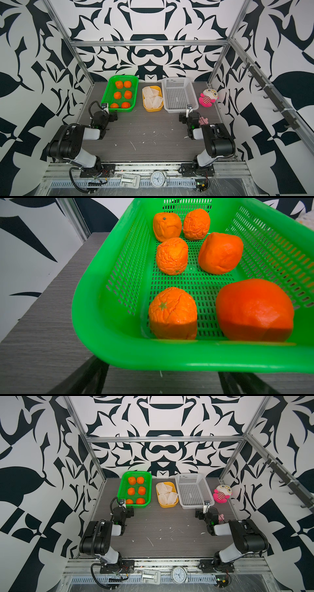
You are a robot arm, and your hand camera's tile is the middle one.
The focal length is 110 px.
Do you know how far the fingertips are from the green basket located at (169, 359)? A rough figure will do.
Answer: 4 cm
